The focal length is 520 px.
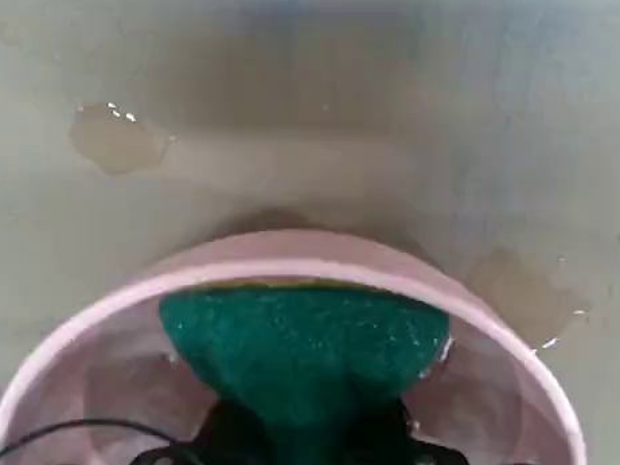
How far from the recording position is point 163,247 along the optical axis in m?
0.16

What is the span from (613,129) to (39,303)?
17.5 cm

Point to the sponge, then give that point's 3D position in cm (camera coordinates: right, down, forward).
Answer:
(304, 342), at (-0.1, 2.6, 12.2)

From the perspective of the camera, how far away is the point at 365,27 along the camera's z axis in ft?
0.41

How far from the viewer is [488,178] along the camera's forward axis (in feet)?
0.46

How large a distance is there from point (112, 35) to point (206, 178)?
1.65 inches

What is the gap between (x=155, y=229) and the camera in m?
0.15

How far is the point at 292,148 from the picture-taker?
0.14m

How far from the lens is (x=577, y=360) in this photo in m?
0.16

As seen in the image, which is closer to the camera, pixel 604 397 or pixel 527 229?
pixel 527 229

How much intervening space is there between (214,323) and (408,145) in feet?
0.22

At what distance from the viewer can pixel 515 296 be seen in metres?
0.15

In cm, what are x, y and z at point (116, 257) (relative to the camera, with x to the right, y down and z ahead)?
(-5.7, 0.7, 15.8)

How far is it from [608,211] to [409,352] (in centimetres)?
7.2

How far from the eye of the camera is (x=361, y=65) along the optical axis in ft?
0.43

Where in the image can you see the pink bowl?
(513, 350)

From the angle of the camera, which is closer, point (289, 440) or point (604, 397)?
point (289, 440)

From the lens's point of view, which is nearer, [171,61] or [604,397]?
[171,61]

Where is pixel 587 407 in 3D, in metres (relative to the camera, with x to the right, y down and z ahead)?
(0.095, 0.060, 0.170)
